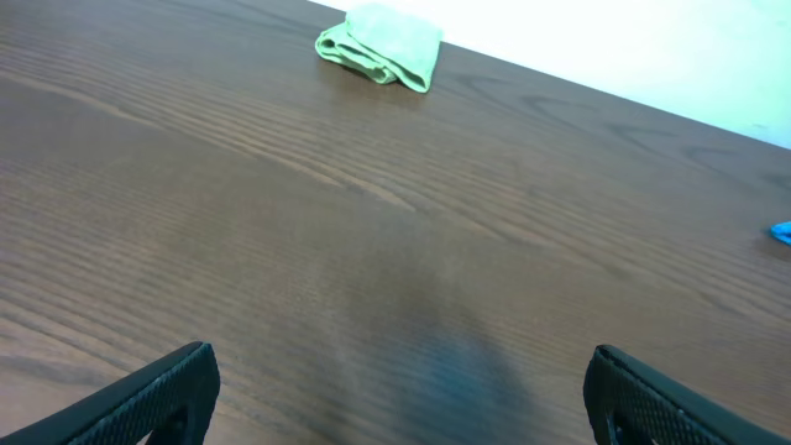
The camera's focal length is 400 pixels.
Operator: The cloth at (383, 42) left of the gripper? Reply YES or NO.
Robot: YES.
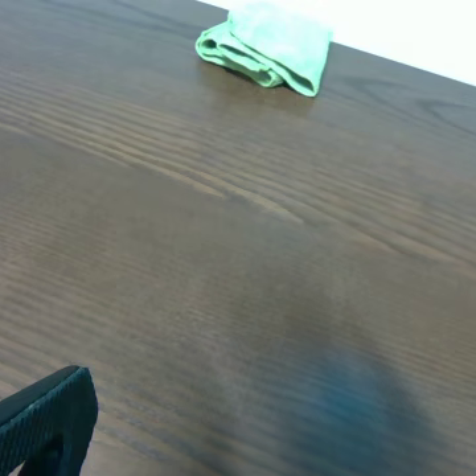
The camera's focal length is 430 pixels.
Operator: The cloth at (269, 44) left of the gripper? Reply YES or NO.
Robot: YES.
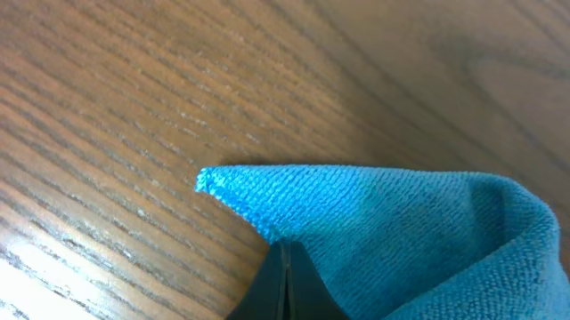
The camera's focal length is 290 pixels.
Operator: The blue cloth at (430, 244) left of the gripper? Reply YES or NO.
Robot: NO.
